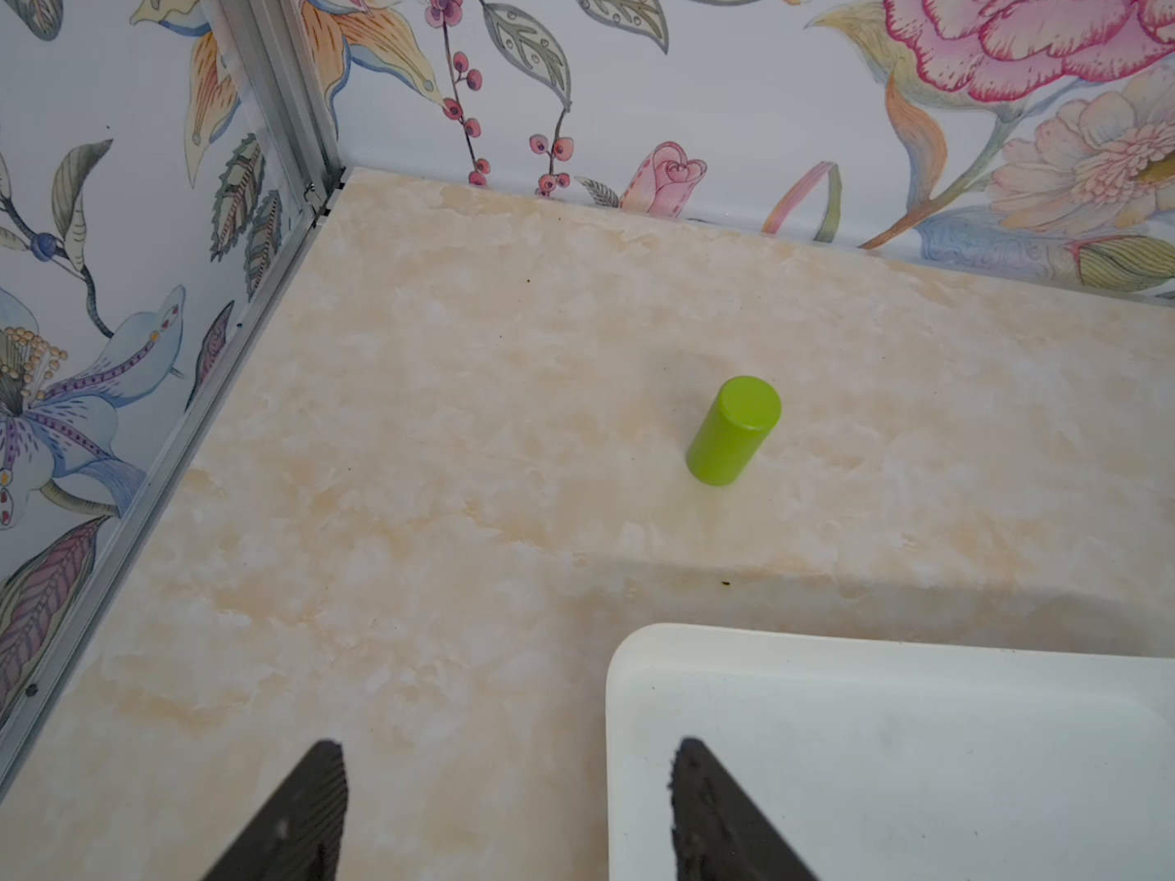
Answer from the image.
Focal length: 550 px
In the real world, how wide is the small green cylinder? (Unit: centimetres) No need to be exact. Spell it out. three centimetres
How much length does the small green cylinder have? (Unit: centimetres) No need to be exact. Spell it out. six centimetres
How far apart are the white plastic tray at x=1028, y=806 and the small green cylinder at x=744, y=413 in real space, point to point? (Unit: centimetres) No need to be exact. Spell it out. twenty centimetres
